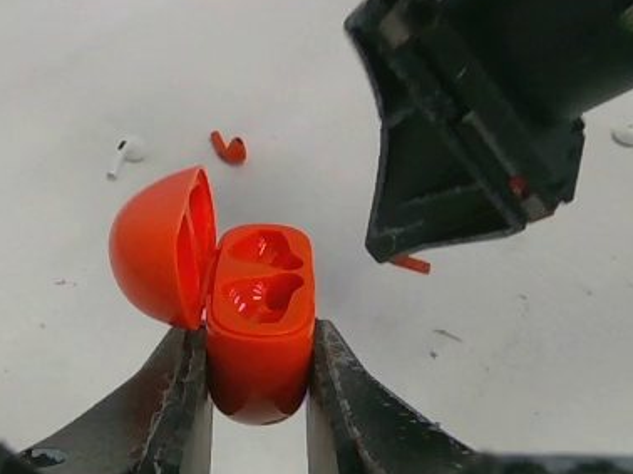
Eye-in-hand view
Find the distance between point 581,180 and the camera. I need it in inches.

18.3 in.

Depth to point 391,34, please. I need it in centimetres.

22.1 cm.

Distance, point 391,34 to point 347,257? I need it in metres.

0.191 m.

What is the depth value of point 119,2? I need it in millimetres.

506 mm.

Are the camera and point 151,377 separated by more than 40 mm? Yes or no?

Yes.

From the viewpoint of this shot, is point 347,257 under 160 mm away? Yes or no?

No.

